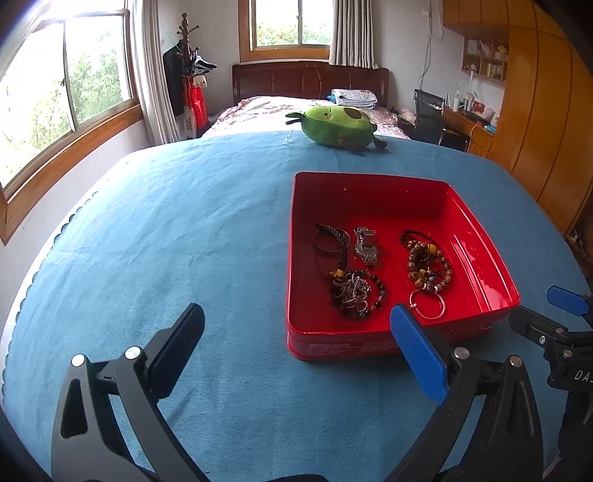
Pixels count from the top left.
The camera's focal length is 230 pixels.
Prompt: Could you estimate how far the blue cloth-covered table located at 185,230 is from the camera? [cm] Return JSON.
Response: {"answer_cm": 32.5}

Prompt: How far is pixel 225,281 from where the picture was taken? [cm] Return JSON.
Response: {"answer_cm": 26.1}

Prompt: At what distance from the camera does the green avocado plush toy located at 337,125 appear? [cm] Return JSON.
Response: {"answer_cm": 48.5}

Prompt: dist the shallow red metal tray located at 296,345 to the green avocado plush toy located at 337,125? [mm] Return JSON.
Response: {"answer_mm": 487}

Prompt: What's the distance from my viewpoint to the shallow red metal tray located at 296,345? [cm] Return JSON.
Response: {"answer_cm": 17.2}

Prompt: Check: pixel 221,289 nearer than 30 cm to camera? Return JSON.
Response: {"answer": true}

